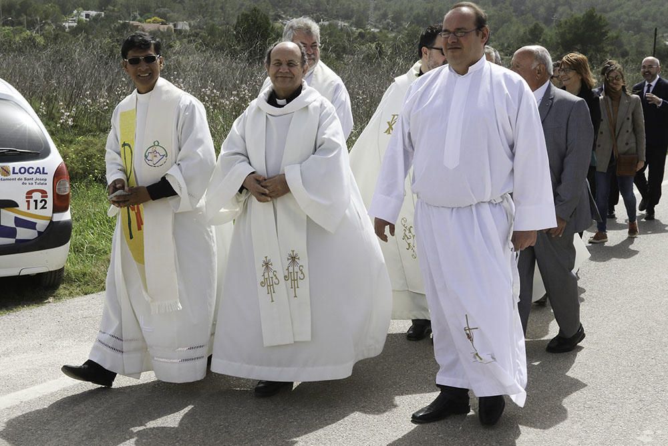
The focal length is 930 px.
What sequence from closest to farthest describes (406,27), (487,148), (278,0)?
1. (487,148)
2. (406,27)
3. (278,0)

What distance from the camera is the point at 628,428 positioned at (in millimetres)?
4574

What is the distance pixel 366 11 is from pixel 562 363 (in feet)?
239

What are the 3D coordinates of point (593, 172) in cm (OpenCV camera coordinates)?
(273, -53, 981)

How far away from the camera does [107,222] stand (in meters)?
9.26

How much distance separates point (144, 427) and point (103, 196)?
604cm

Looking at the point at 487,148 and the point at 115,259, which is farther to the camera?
the point at 115,259

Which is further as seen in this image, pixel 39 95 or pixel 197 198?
pixel 39 95

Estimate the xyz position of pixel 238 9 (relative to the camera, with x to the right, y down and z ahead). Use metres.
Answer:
(-6.29, -14.02, 61.12)

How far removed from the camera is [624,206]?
12000 millimetres

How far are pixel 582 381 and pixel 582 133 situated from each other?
1.49 m

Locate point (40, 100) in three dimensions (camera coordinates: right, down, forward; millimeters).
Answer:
(-4515, -1880, 14328)

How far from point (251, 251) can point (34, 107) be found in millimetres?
9798

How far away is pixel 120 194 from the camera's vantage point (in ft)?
16.8

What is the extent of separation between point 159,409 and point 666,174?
448 inches

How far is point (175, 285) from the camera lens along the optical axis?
521cm

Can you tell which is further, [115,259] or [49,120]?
[49,120]

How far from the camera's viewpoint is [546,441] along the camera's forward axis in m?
4.43

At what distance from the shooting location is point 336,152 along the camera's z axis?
203 inches

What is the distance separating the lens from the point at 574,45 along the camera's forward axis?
5331 cm

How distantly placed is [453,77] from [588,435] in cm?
187

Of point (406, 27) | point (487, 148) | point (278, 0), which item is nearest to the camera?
point (487, 148)

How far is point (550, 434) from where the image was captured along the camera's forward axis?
451cm
